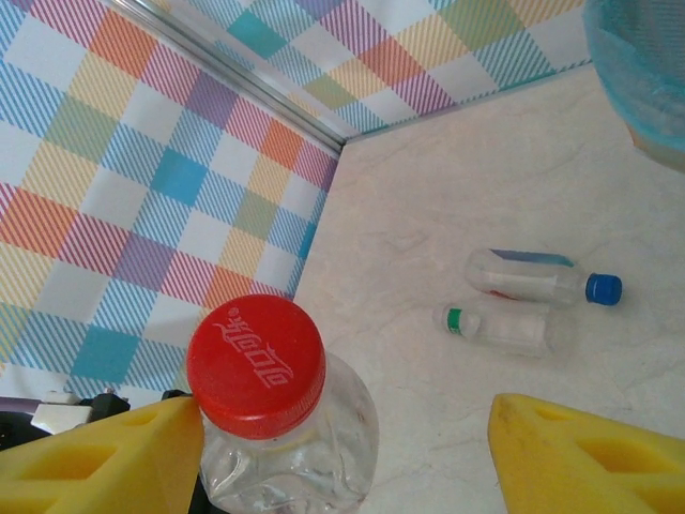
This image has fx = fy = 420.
Between point (415, 206) and the green cap at (455, 320), which is further from where the shot was taken?
1) the green cap at (455, 320)
2) point (415, 206)
2)
Between the blue cap at (605, 289) and point (514, 280), which is further from where the shot was taken?
1) the blue cap at (605, 289)
2) point (514, 280)
2)
Between point (32, 266) and point (653, 363), which is further from where the shot was taken?
1) point (32, 266)
2) point (653, 363)
1)
Between point (594, 267) and point (529, 26), which is further from where the shot was taken?
1) point (594, 267)
2) point (529, 26)
2)
Measure the green cap at (455, 320) to the blue cap at (605, 289), straight line.
1) 16.8 cm
2) 8.0 cm
1)
What is the distance between the camera and point (414, 33)?
1) 63.5 cm
2) 107.3 cm
1)
